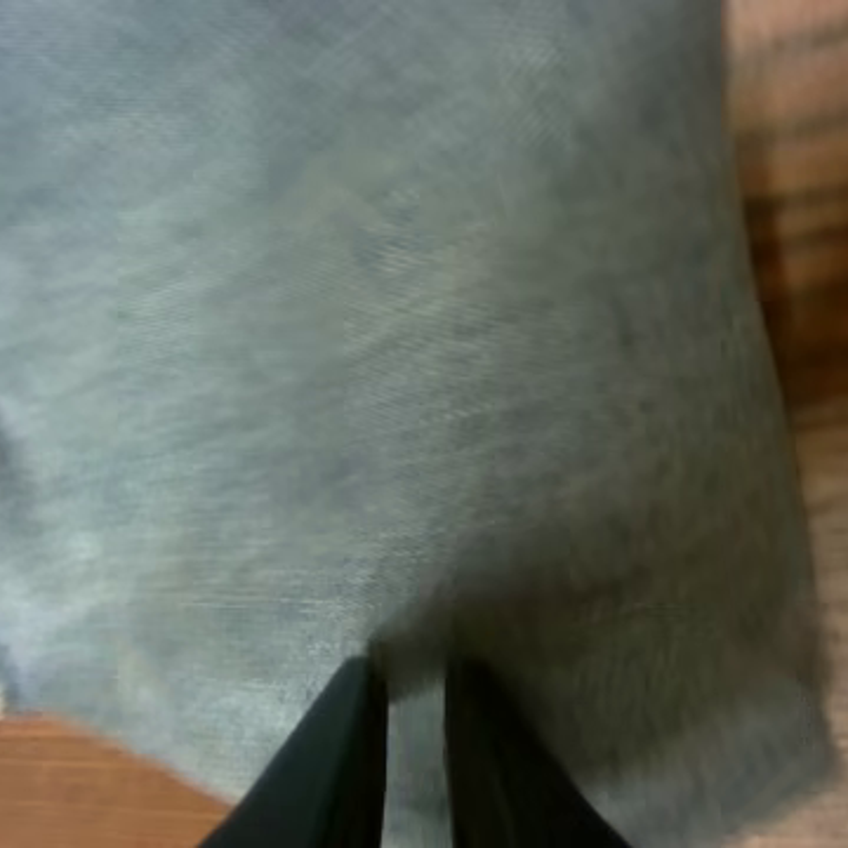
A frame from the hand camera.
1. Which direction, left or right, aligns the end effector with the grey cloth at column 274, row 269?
My answer: left.
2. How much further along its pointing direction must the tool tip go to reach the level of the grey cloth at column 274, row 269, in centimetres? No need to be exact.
Estimated 5 cm.
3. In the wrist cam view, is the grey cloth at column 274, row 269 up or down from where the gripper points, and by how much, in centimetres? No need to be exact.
Around 4 cm up, I think.
